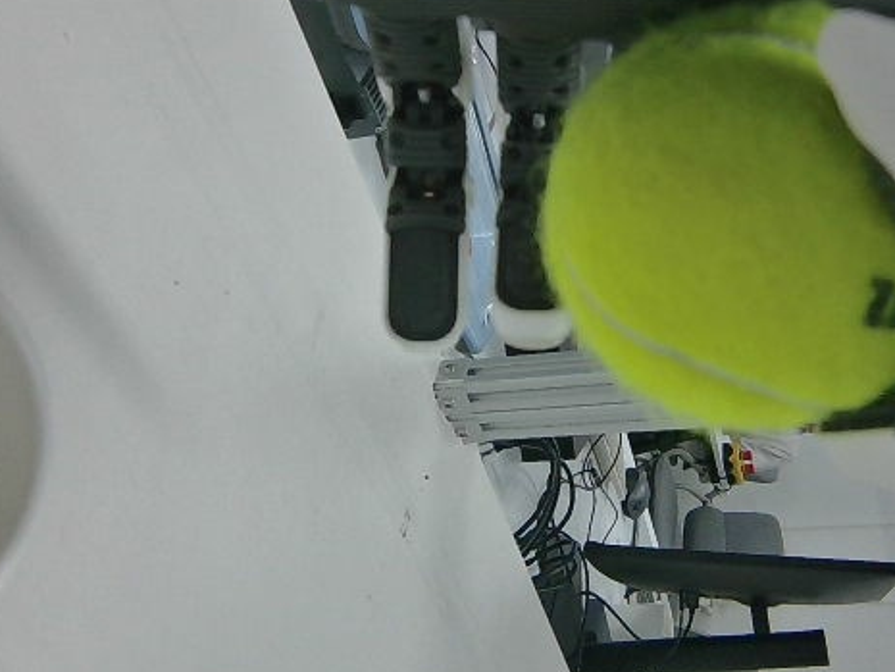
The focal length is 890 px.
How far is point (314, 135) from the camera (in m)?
0.559
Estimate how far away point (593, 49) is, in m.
0.161
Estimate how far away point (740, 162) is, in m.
0.102
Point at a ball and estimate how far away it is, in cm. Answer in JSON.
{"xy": [730, 264], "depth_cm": 10.5}
